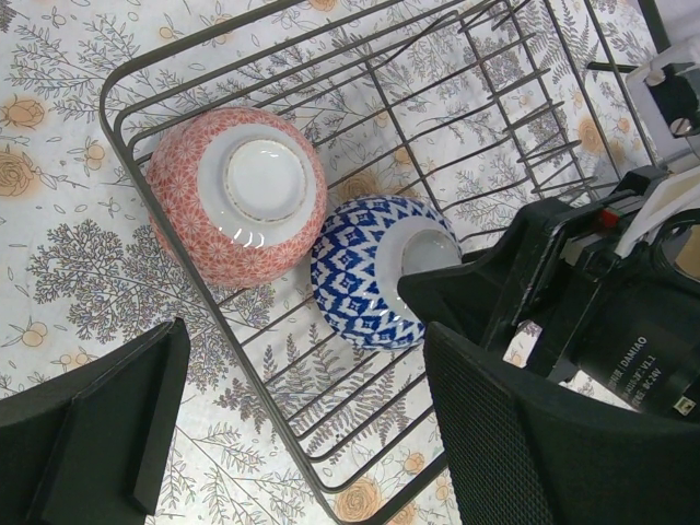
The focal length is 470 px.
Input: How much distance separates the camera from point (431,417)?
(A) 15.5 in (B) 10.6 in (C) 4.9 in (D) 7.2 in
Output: (A) 15.5 in
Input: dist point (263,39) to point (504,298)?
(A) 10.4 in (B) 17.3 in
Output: (A) 10.4 in
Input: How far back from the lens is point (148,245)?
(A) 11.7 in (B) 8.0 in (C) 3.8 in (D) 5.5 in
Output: (A) 11.7 in
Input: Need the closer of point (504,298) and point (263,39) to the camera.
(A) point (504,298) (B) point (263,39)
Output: (A) point (504,298)
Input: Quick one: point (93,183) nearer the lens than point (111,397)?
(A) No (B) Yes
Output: (A) No
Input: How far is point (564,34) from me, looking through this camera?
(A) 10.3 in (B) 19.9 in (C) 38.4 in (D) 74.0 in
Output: (B) 19.9 in
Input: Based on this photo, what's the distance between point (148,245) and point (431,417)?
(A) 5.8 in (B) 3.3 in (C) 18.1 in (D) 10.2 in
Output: (D) 10.2 in
